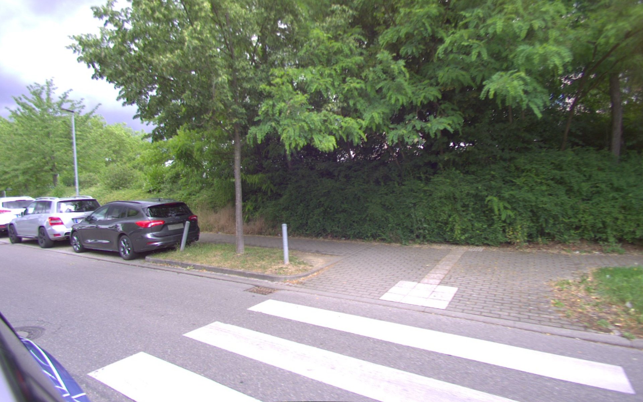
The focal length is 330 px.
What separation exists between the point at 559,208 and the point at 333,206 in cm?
544

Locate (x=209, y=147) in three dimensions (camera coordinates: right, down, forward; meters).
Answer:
(-3.44, -1.64, 10.77)

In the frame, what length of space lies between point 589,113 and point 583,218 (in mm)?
6712

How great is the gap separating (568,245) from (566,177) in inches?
56.3

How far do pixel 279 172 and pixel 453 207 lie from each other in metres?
5.88

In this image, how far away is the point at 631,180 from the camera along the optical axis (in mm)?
6832

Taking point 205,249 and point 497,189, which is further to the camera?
point 205,249

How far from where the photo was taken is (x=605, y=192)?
692 centimetres

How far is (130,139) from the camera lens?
6373 cm

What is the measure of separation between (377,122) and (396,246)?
3.05 metres

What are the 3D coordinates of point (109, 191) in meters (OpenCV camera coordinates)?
(-12.42, -0.48, 20.02)

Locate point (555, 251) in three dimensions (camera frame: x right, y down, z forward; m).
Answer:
(4.91, 1.04, 6.87)

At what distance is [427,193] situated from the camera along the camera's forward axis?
8.50m

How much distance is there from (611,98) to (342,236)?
7693mm

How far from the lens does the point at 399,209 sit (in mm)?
8846

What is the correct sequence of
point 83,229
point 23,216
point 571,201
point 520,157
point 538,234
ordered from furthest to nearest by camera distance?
point 23,216
point 83,229
point 520,157
point 538,234
point 571,201

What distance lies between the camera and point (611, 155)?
7.38m

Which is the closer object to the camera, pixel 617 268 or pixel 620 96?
pixel 617 268

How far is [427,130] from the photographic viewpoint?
22.3 ft

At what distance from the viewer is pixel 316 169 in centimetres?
1243

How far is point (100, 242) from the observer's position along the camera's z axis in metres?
8.94

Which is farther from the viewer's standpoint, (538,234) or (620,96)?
(620,96)

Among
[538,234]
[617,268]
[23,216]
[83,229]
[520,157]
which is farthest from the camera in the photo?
[23,216]
